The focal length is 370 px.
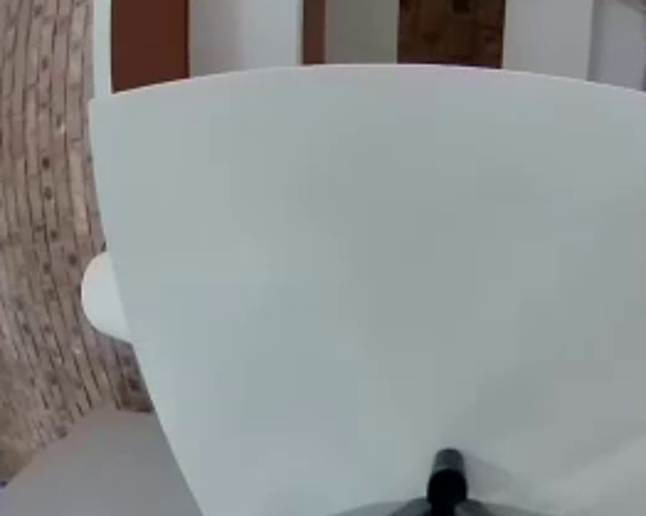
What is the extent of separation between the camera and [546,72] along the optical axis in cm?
53.7

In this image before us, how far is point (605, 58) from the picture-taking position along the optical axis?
59.4 centimetres

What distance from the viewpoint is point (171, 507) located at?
650 mm

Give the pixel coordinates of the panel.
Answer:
(412,255)

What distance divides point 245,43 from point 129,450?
3.118 feet

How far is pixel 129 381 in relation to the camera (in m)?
1.098

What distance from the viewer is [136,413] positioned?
1028 mm

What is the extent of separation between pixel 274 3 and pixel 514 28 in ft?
1.652

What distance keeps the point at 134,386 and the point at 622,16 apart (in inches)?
61.51

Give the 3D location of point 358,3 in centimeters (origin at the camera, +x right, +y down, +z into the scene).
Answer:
(3.9, -45.3, 62.6)

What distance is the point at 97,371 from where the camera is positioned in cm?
112.4

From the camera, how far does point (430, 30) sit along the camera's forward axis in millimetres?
754

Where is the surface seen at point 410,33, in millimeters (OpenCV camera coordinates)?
(164, -498, 767)

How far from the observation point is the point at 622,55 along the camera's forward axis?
1.909 feet

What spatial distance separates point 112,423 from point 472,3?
1.365 meters
